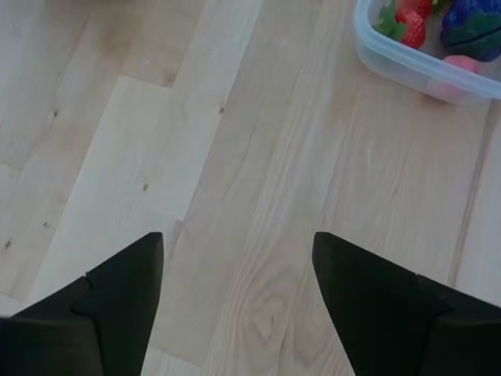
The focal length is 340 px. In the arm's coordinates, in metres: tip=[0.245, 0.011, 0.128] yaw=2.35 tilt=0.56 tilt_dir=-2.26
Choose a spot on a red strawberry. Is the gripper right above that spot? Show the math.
Red strawberry: pixel (408, 17)
Where the gripper would land: (237, 257)
Offset right in the picture ≈ 0.124 m
Offset up in the picture ≈ 0.167 m
Picture right, in the arm's axes = (cos(yaw), sin(yaw)) = (cos(2.35), sin(2.35)) = (-0.703, 0.711)
Picture up, in the arm's axes = (-sin(yaw), cos(yaw)) = (-0.711, -0.703)
Move = offset right * picture right + offset up * picture up = 0.124 * (-0.703, 0.711) + 0.167 * (-0.711, -0.703) = (-0.206, -0.029) m
Target = tip + move = (0.245, 0.011) + (-0.206, -0.029) = (0.039, -0.018) m
Length of the move = sqrt((-0.206)^2 + (-0.029)^2) = 0.208 m
Lined up (within 0.02 m)? 0.208 >= 0.02, so no
